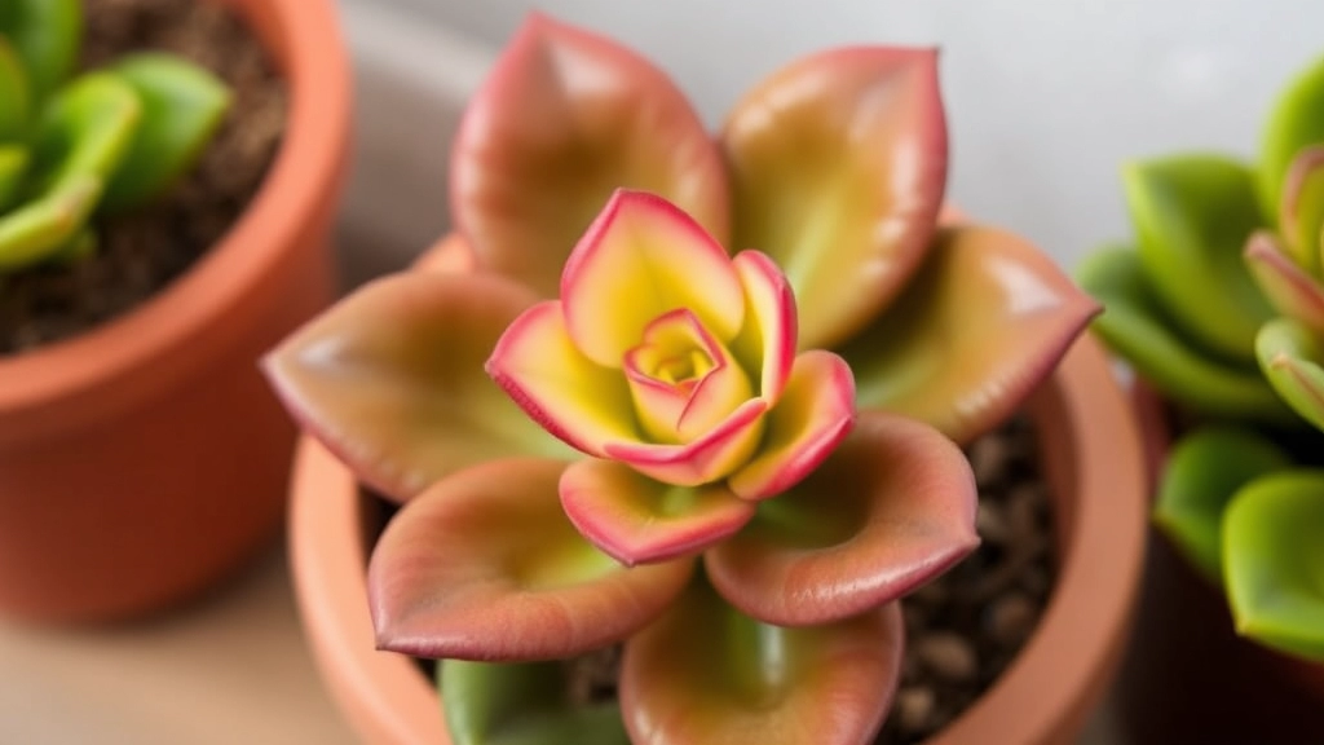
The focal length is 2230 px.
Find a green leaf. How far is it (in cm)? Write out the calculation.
Pixel: (1169, 344)
Edge pixels: (1082, 268), (1293, 419)
Apparent size = sqrt((1293 - 1082)^2 + (419 - 268)^2) = 259 px
Actual size ≈ 3.4 cm
Distance = focal length * actual size / apparent size = 2230 * 3.4 / 259 = 29.3 cm
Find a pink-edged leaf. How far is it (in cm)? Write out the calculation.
Pixel: (506, 573)
Edge pixels: (371, 563), (680, 589)
Apparent size = sqrt((680 - 371)^2 + (589 - 563)^2) = 310 px
Actual size ≈ 3.5 cm
Distance = focal length * actual size / apparent size = 2230 * 3.5 / 310 = 25.2 cm
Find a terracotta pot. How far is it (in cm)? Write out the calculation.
Pixel: (998, 714)
Edge pixels: (304, 608), (1138, 555)
Apparent size = sqrt((1138 - 304)^2 + (608 - 555)^2) = 836 px
Actual size ≈ 10.7 cm
Distance = focal length * actual size / apparent size = 2230 * 10.7 / 836 = 28.5 cm
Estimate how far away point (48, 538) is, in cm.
34.6
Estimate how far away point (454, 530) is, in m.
0.255
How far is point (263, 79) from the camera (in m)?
0.369
